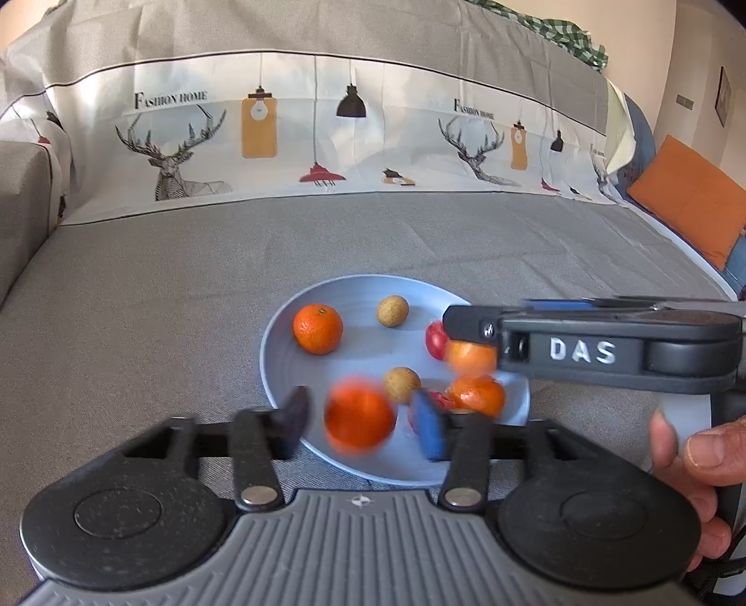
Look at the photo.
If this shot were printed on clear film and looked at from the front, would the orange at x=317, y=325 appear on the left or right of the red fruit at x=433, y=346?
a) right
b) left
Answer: b
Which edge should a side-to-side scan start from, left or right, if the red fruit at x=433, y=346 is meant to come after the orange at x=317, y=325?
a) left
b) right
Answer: a
